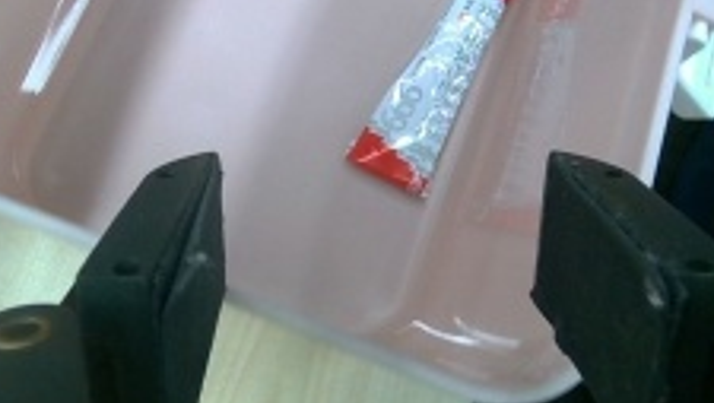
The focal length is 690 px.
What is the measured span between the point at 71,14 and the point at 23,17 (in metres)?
0.034

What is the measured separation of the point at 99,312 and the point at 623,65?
5.87 inches

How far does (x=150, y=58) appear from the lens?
24.8 centimetres

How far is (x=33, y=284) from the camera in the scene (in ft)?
0.751

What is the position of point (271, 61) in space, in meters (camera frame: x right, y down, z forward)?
(-0.033, -0.053, 0.259)

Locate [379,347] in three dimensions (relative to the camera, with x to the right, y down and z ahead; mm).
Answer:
(4, 26, 126)

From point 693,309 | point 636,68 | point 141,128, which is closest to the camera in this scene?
point 693,309

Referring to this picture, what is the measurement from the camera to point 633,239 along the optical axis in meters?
0.081

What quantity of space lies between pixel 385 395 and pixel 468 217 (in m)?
0.071

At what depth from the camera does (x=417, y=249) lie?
0.261 meters

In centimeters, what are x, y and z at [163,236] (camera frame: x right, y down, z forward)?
(-2.3, 0.4, 8.0)

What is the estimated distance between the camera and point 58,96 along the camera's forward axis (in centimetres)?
23.8

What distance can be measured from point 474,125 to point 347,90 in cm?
5.1

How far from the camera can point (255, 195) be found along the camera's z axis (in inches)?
9.86

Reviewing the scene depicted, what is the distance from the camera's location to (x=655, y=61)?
157 mm

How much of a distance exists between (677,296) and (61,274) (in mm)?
208

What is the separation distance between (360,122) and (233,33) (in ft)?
0.194

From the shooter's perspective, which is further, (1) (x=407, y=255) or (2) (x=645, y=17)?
(1) (x=407, y=255)

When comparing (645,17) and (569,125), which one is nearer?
(645,17)

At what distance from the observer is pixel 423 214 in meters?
0.264

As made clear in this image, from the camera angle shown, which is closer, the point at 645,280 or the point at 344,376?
the point at 645,280

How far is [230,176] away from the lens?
0.818 ft

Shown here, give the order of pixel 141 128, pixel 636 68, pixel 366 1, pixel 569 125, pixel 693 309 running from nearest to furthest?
pixel 693 309 → pixel 636 68 → pixel 569 125 → pixel 141 128 → pixel 366 1
